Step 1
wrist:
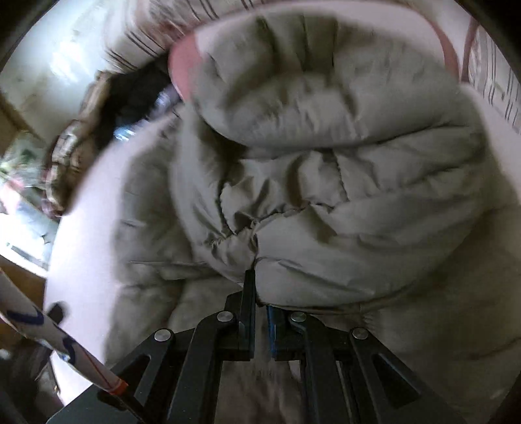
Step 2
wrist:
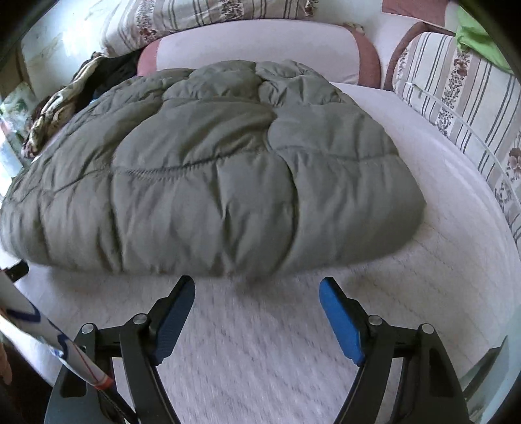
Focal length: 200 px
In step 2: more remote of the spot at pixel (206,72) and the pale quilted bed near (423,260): The spot at pixel (206,72)
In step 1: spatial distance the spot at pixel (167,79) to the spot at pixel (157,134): 18.9cm
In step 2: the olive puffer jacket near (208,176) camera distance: 10.1cm
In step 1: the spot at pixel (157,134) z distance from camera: 38.9cm
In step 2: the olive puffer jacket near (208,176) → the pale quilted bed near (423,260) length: 21.0cm
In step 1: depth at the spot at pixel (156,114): 42.8cm
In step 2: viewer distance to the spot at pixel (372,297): 13.9cm
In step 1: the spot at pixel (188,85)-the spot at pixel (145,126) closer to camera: The spot at pixel (188,85)
